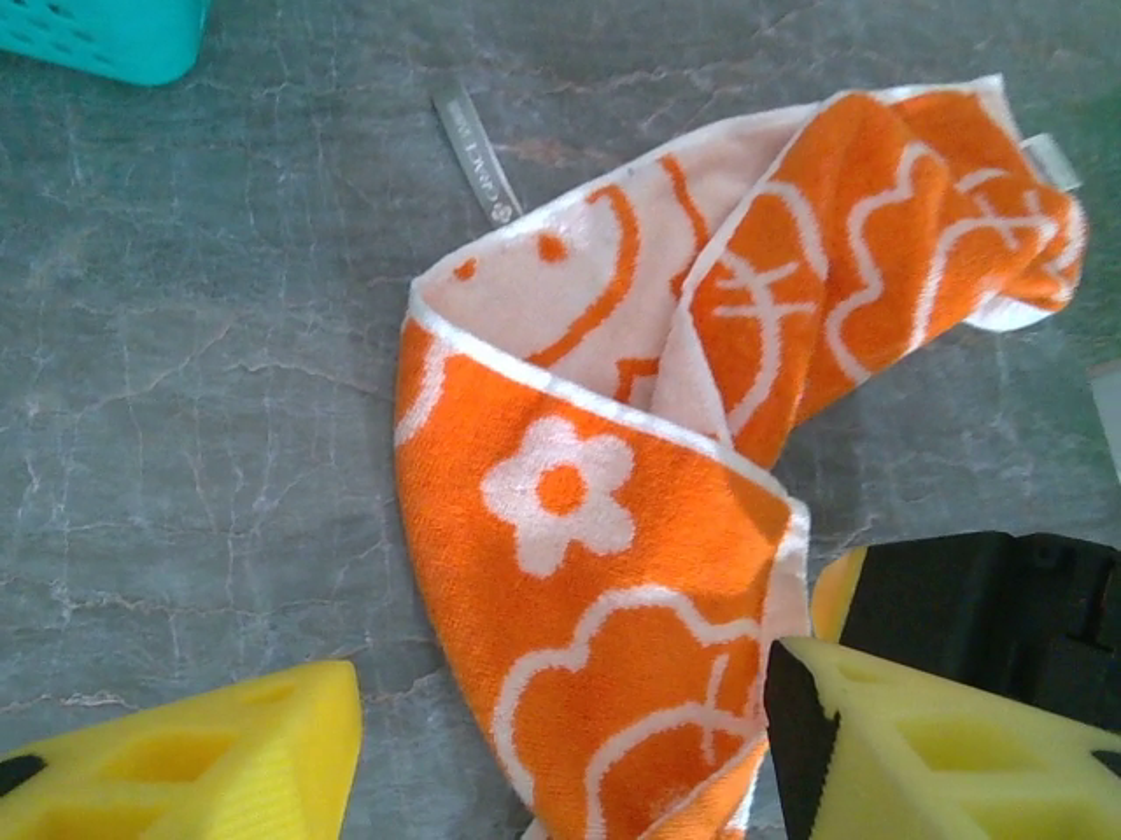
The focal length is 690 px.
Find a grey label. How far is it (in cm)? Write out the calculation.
Location: (458, 112)
Edge pixels: (443, 85), (507, 221)
Size in the image = sqrt((507 - 443)**2 + (221 - 85)**2) = 150 px
True size ~ 5.7 cm
Depth = focal length * true size / size in the image = 690 * 5.7 / 150 = 26.2 cm
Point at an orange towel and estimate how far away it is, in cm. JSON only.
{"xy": [617, 357], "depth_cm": 25.0}
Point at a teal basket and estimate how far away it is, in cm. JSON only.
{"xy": [142, 42], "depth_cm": 19.5}
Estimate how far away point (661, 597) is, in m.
0.216
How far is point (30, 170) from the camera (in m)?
0.210
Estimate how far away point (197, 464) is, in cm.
20.9
